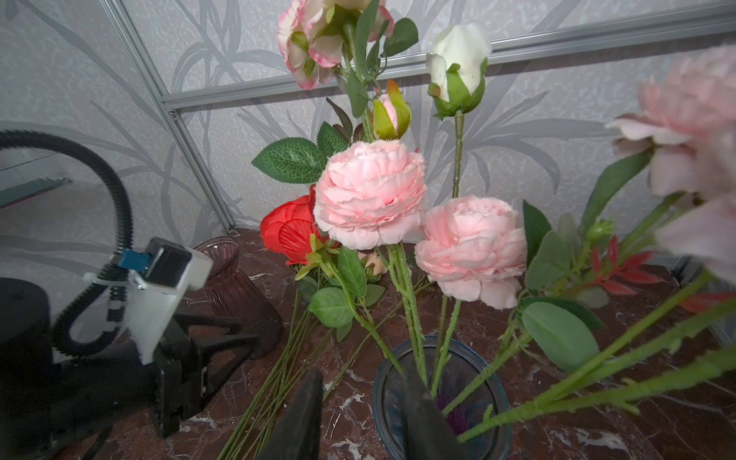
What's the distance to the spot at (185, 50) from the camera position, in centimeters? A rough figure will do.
about 63cm
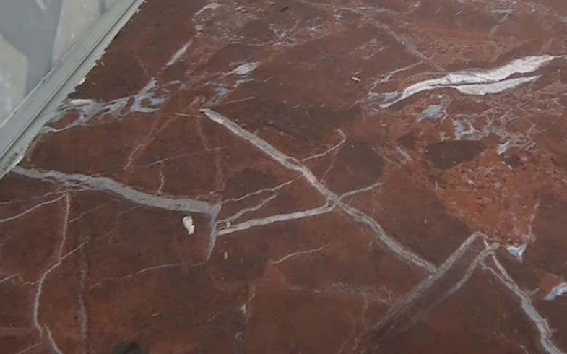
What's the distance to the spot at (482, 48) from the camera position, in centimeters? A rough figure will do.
about 25cm
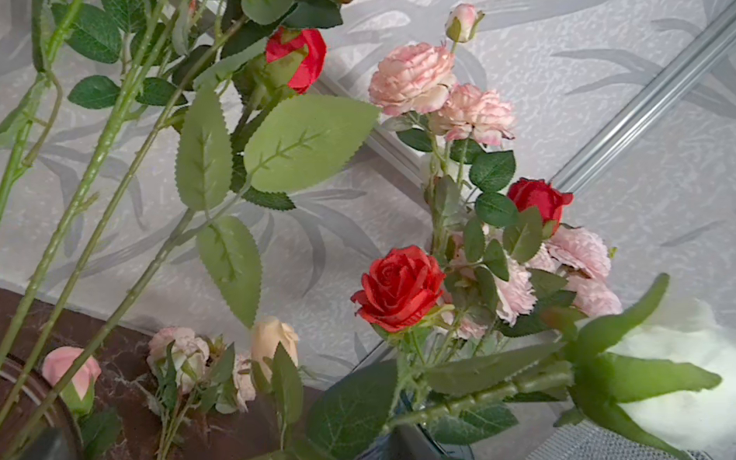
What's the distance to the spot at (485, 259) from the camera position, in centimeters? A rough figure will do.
about 53cm
